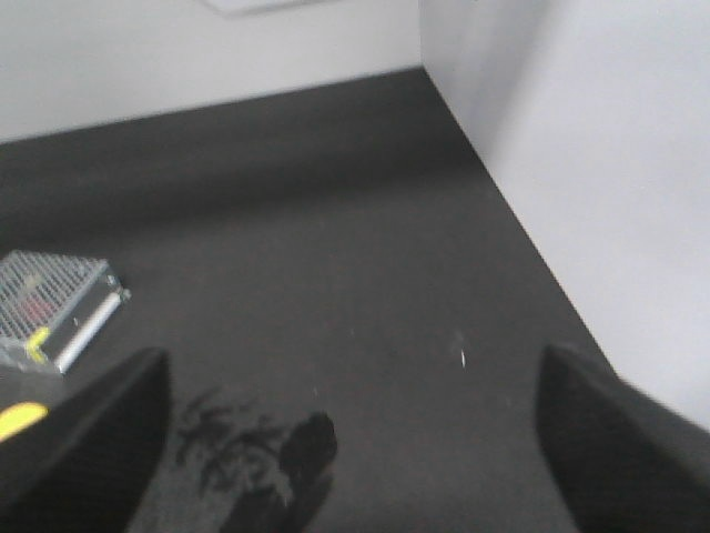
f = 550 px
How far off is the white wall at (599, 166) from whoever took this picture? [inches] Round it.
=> Roughly 14 in
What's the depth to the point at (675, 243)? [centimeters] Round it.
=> Roughly 29 cm
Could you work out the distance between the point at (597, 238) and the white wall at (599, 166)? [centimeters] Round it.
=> Roughly 5 cm
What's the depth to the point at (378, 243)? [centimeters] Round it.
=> Roughly 52 cm
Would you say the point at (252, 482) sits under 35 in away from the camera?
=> Yes
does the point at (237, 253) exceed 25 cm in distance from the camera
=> Yes
